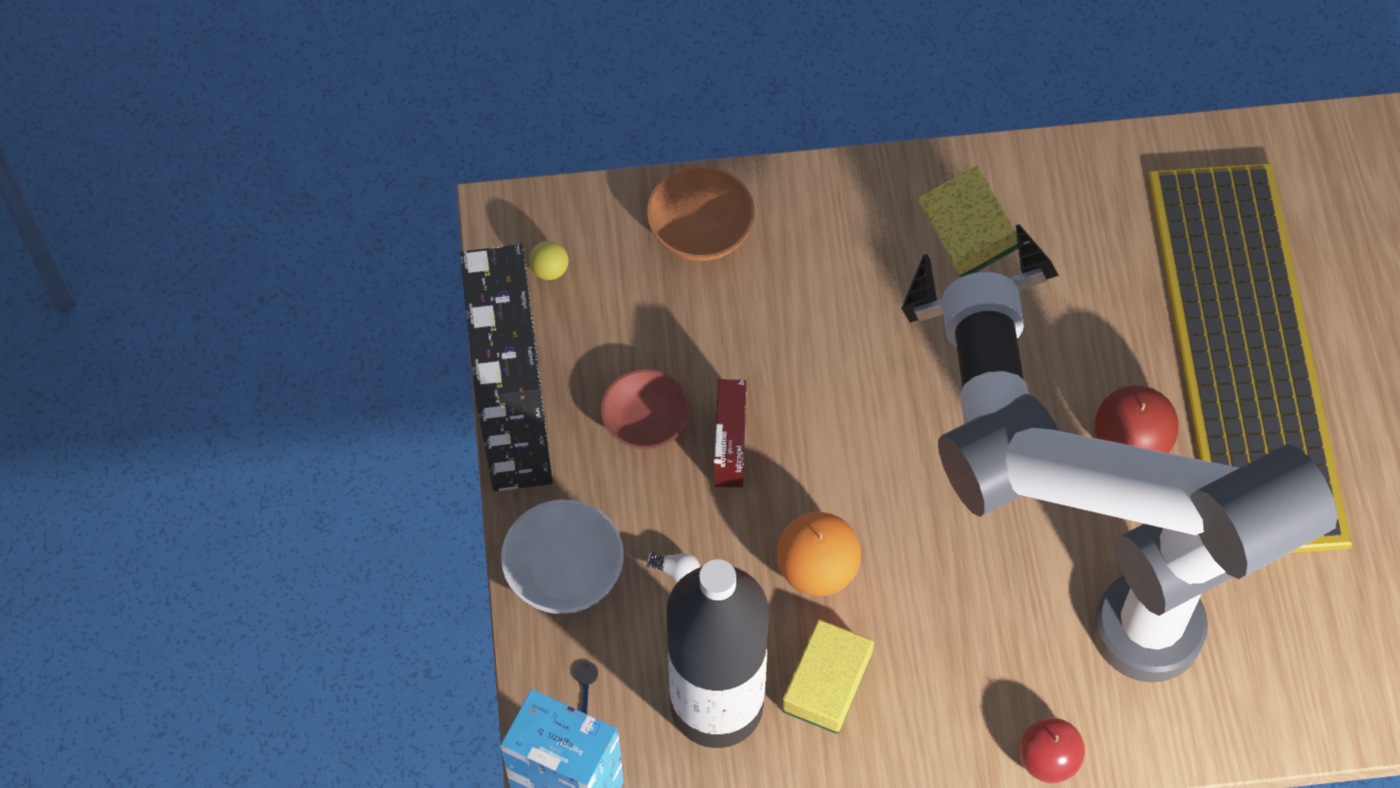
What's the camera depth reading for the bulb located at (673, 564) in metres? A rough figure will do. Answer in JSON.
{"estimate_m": 2.4}
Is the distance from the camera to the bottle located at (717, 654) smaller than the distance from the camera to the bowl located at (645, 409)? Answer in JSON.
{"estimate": true}
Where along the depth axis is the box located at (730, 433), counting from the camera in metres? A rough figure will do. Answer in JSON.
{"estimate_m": 2.4}
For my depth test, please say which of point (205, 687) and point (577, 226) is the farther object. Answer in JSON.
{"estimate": "point (205, 687)"}
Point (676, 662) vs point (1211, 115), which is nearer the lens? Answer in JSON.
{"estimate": "point (676, 662)"}
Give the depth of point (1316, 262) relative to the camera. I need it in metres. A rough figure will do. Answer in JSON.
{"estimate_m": 2.5}
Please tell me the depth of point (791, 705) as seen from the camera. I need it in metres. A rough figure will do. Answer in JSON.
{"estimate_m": 2.3}
